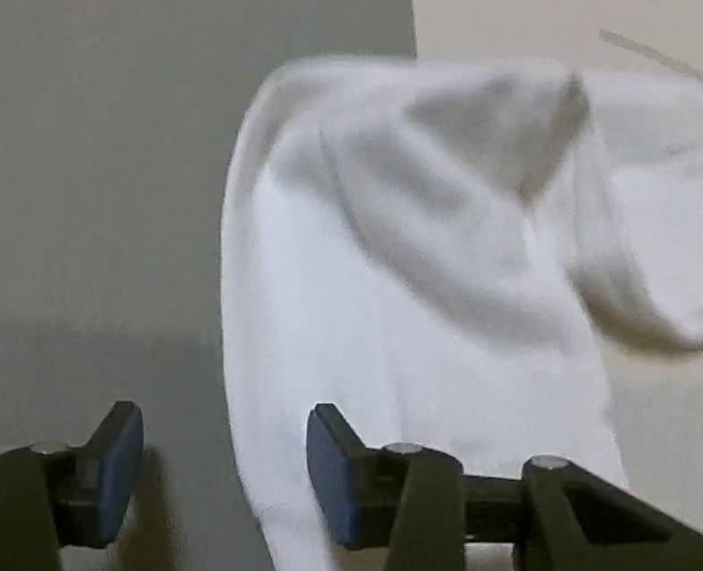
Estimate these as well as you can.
What's the depth to the spot at pixel (700, 92)? Reply in plain English.
Looks like 224 mm.
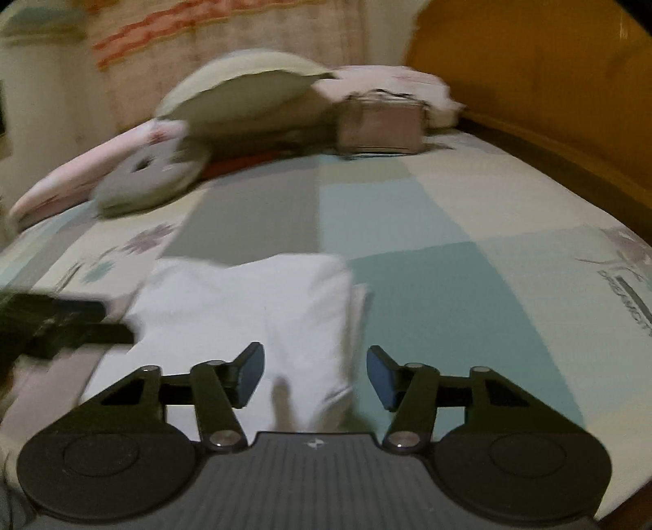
What's the depth to the spot at pixel (211, 215)? Reply in plain English.
Looks like 492 mm.
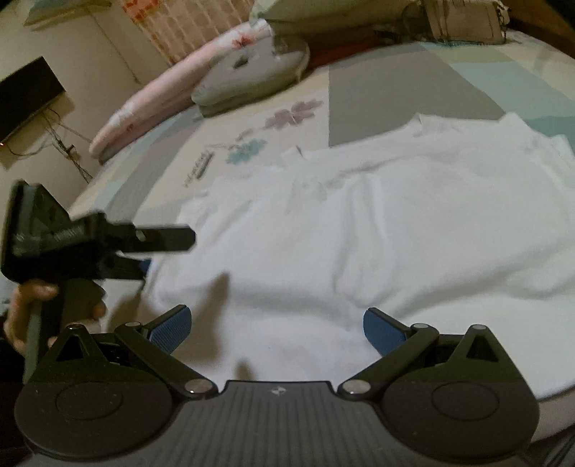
What's the depth to the spot at pixel (246, 236)? Reply in plain English.
Looks like 239 mm.
